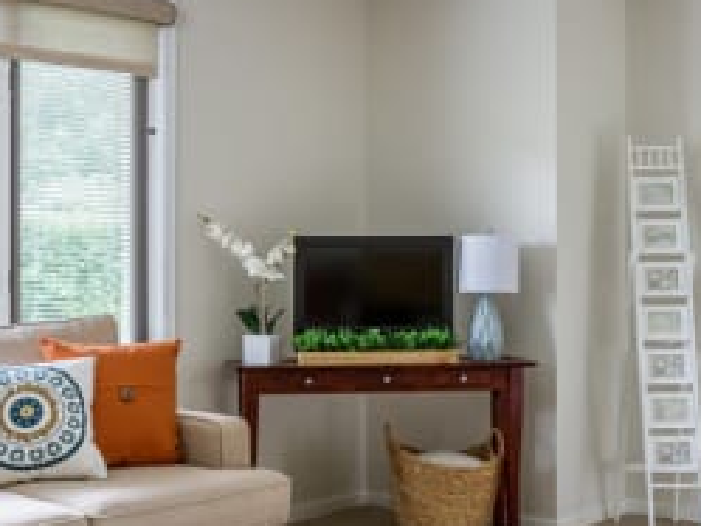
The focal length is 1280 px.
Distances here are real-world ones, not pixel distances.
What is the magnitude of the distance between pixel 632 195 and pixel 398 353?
129 centimetres

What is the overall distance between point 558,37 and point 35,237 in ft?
7.86

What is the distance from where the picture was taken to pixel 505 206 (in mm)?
5742

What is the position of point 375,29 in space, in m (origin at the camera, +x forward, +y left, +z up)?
(6.19, -0.11, 1.10)

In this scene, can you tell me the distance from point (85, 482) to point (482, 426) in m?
2.50

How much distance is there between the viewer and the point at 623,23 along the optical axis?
604cm

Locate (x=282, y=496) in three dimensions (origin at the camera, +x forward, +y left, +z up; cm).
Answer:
(404, 21, -74)

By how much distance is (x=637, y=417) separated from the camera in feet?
19.6

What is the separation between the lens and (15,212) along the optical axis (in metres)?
4.58

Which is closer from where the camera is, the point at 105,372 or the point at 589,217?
the point at 105,372

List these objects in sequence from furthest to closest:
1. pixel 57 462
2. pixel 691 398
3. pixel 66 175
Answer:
pixel 691 398 → pixel 66 175 → pixel 57 462

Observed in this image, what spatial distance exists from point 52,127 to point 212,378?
129 centimetres

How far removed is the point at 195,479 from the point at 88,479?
0.32 metres

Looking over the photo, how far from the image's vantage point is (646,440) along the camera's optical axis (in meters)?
5.60

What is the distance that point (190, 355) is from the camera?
5256 mm

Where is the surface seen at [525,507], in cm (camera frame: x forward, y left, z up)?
(570, -75, -107)

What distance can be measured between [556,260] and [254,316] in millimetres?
1313

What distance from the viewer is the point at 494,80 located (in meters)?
5.78

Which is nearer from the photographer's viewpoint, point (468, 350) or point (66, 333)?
point (66, 333)

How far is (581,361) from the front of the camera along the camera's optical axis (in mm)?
5755

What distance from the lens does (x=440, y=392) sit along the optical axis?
559cm

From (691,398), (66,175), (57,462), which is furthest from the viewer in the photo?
(691,398)

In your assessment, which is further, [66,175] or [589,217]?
[589,217]
